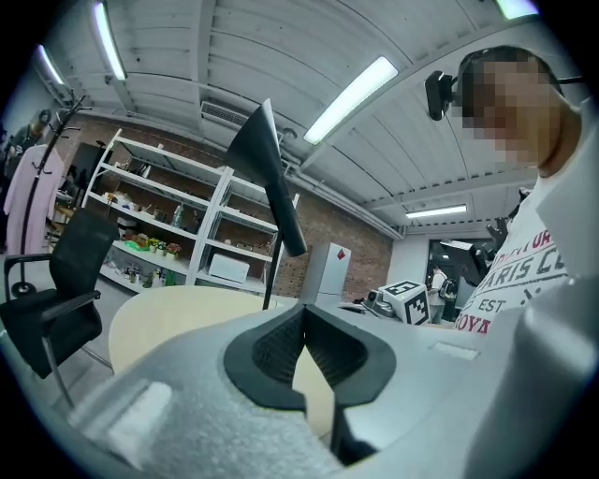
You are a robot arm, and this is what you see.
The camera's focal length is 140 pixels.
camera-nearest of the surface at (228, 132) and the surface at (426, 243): The surface at (228, 132)
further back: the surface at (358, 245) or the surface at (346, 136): The surface at (358, 245)
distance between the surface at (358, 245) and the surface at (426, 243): 6.7 ft
